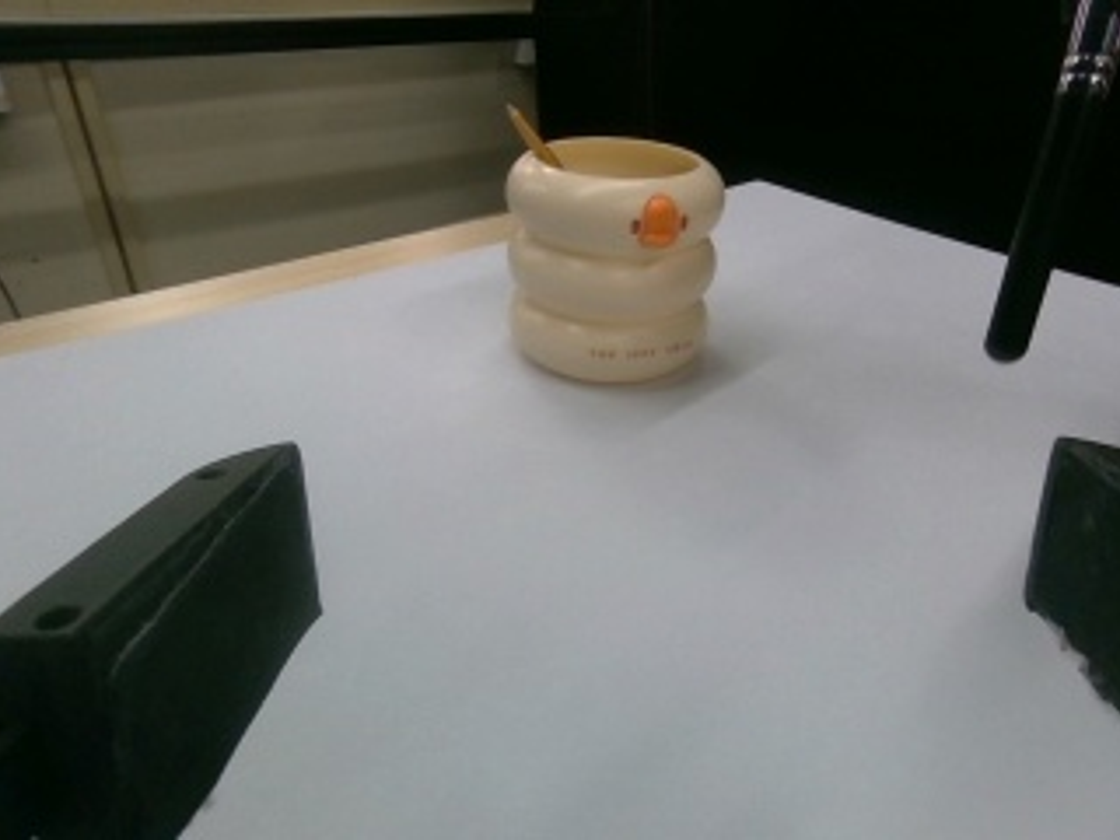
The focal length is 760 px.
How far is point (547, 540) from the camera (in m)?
0.277
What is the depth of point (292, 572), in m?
0.084
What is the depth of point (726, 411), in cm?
35.7
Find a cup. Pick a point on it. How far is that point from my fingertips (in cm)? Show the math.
Where the fingertips would meet: pixel (659, 471), depth ≈ 11.4 cm
Cup: pixel (614, 260), depth ≈ 33.7 cm
Ahead = object depth − fingertip depth = 33.7 − 11.4 = 22.3 cm
Right of the fingertips ≈ -0.1 cm
Down from the fingertips ≈ -7.9 cm
Total distance = √(ahead² + right² + down²) = √(22.3² + (-0.1)² + (-7.9)²) = 23.7 cm
